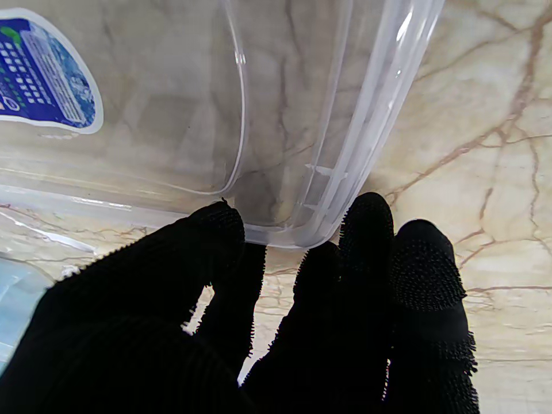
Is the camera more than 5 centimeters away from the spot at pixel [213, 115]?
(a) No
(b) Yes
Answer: b
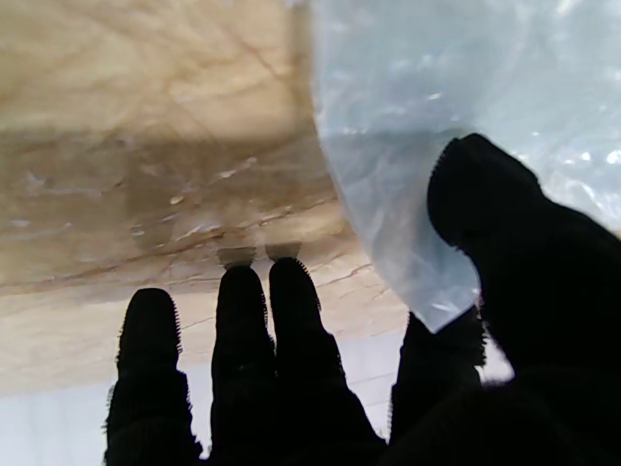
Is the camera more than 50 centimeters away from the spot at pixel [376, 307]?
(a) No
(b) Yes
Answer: a
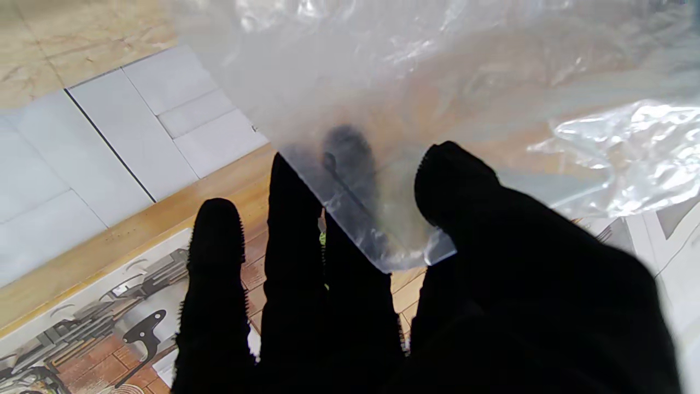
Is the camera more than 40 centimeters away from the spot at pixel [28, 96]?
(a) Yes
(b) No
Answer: b
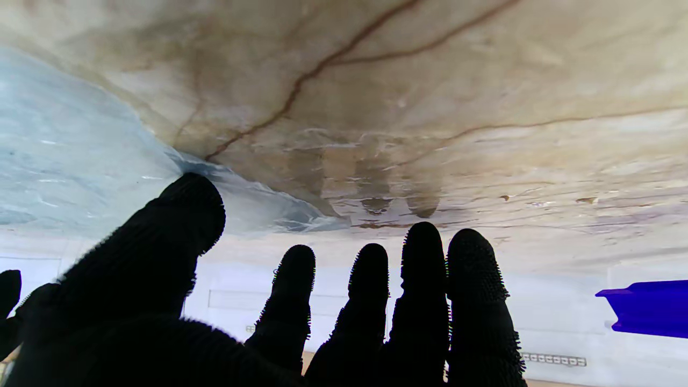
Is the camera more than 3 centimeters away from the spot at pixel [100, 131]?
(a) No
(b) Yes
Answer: b
